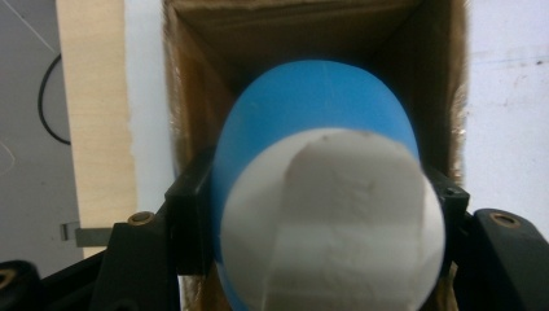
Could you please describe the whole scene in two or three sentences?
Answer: Seen from above, black gripper fingers close around a blue object with a white, roughly round end, with an open brown cardboard box beneath it. A pale surface lies on the right, and a strip of light wood runs down the left. Beyond the wood is a grey area with a dark, curved cable.
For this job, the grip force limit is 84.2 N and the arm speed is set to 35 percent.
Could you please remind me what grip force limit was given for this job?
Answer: The grip force limit is 84.2 N.
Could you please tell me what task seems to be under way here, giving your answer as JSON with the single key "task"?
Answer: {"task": "placing a blue and white object into a cardboard box or lifting it out"}
I want the depth gap: how far behind the white cap at (333, 219) is the spot at (184, 18) (m)? Answer in JSON.
Answer: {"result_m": 0.043}
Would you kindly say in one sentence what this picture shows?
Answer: A black gripper holds a rounded blue object with a white end over an open cardboard box.
